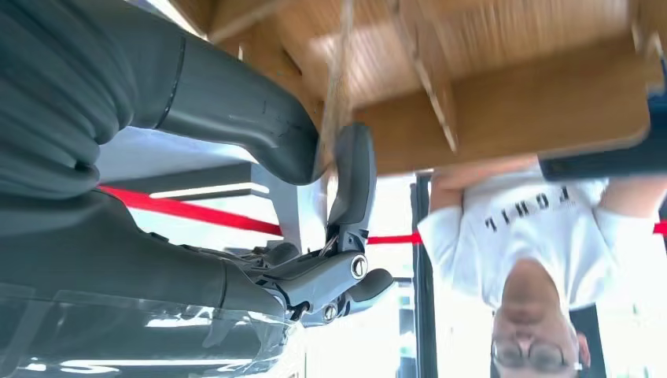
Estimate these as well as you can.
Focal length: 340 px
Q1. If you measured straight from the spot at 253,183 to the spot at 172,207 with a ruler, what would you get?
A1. 1489 millimetres

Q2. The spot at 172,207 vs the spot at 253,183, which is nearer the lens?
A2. the spot at 172,207

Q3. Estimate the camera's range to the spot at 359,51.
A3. 226 millimetres

